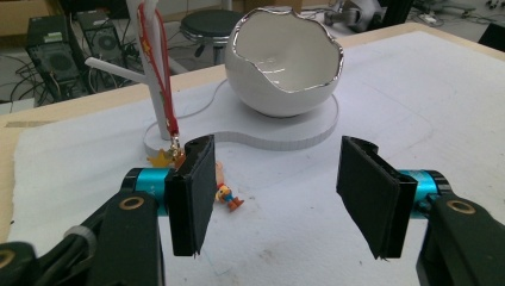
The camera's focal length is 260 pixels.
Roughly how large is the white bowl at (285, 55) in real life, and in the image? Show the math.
Real size: about 12.6 cm
Edge pixels: (230, 39), (334, 89)
Size in the image = sqrt((334 - 230)^2 + (89 - 39)^2) = 115 px
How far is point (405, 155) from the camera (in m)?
0.305
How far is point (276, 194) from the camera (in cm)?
24.9
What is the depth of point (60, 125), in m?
0.304
